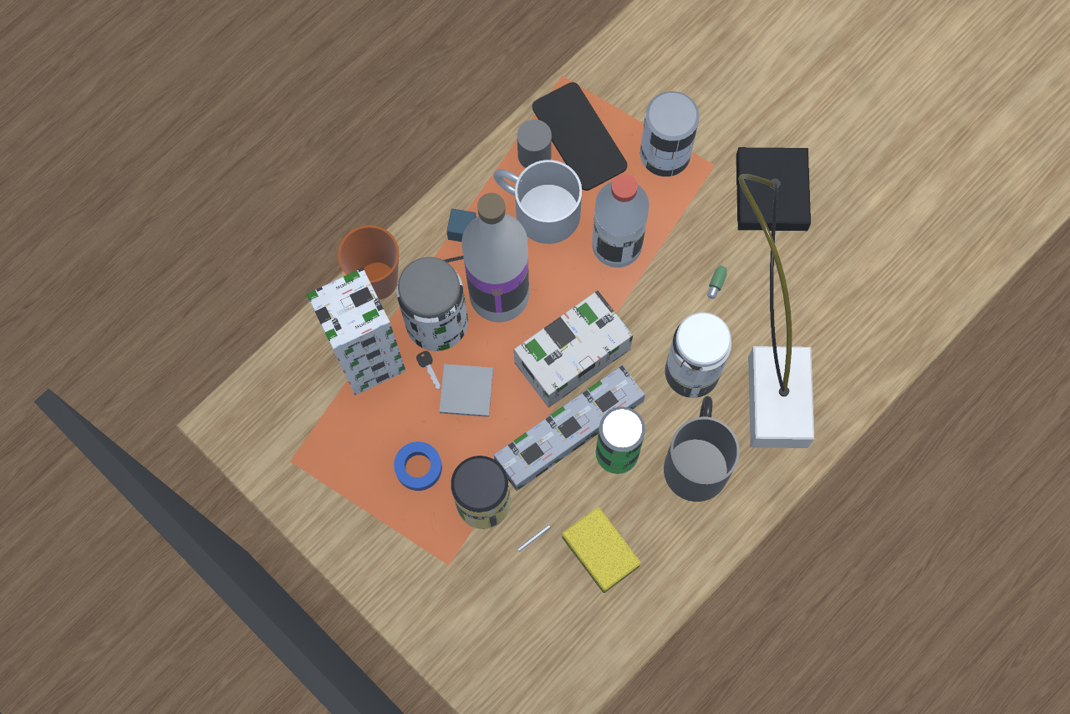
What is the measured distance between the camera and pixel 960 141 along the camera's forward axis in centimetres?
199.8

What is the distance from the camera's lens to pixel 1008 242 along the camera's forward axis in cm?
195.9

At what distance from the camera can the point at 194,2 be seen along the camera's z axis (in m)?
2.919

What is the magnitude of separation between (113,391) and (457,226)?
3.389 feet

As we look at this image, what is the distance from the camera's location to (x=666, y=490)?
1.874 m

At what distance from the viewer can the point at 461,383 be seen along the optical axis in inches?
74.96

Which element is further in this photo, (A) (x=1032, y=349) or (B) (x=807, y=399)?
(A) (x=1032, y=349)

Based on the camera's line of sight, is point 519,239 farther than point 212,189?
No

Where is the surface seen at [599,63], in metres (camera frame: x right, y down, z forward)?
(0.086, -0.388, 2.032)

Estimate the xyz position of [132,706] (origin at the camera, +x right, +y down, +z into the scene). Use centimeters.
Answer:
(-67.1, 58.2, 255.9)

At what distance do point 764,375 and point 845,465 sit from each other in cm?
86.2

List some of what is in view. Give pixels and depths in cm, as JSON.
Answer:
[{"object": "jar", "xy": [698, 354], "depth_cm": 176.4}, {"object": "bottle", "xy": [496, 262], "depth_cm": 174.0}]

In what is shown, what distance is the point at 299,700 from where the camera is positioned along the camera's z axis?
2.560 meters

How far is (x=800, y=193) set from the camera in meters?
1.947

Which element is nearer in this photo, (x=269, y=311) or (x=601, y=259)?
(x=601, y=259)

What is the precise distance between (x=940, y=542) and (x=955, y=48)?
945 millimetres

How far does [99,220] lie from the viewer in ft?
9.180

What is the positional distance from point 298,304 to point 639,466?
3.457 feet
